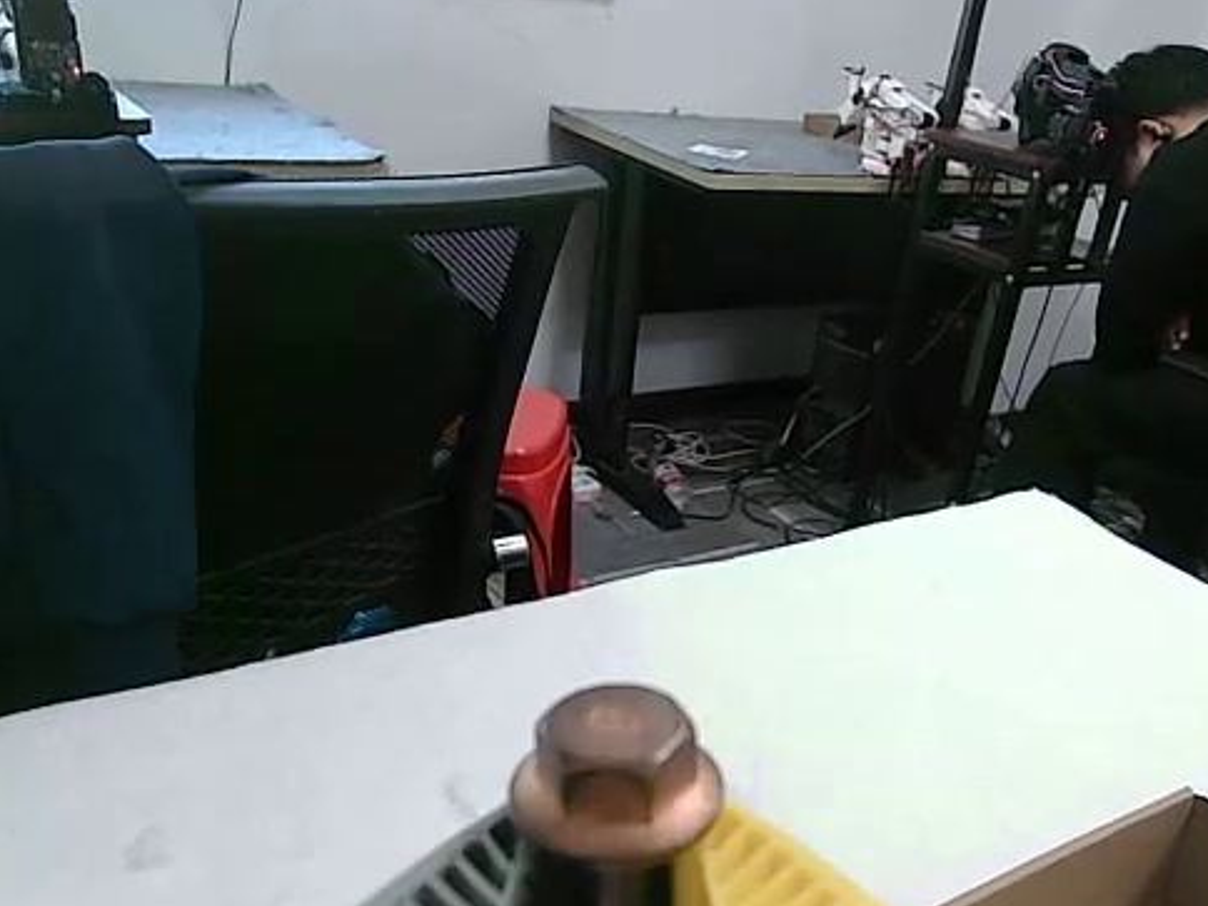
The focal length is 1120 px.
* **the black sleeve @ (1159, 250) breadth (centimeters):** 12
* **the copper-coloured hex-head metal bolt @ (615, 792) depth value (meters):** 0.11
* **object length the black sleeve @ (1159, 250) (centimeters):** 25
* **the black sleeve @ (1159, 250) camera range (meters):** 1.62
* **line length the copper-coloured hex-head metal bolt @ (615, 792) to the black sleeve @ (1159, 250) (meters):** 1.73
